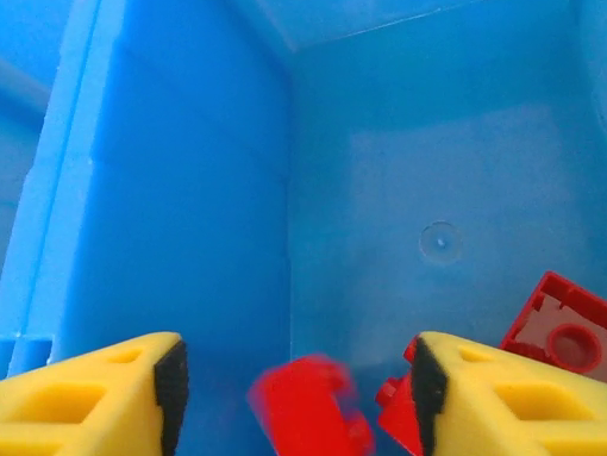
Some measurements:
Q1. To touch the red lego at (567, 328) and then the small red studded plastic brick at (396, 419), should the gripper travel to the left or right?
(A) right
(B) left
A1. (B)

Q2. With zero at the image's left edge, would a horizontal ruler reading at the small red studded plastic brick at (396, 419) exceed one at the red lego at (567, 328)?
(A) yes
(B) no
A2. (B)

